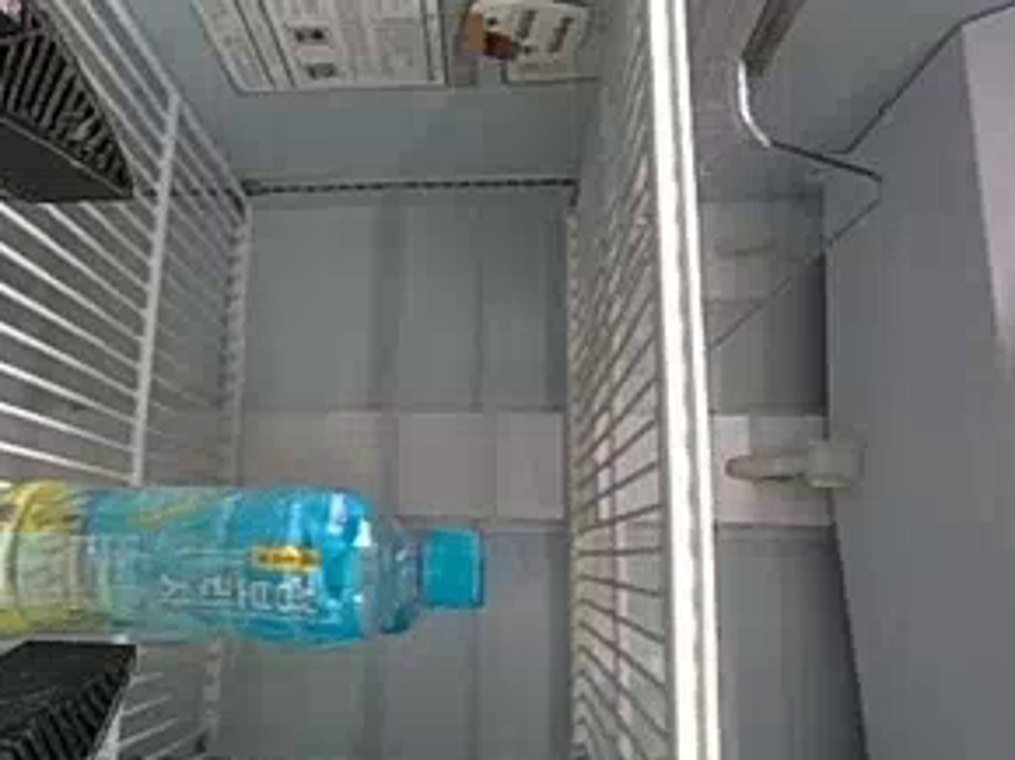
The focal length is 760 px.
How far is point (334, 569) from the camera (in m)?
0.284
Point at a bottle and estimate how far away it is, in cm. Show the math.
Location: (159, 565)
Edges: (223, 631), (225, 487)
Apparent span = sqrt((225 - 223)**2 + (631 - 487)**2) = 144 px
Real span ~ 5.6 cm
Depth = focal length * real span / apparent span = 760 * 5.6 / 144 = 29.6 cm
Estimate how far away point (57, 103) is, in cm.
14.7
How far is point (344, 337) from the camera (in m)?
0.644
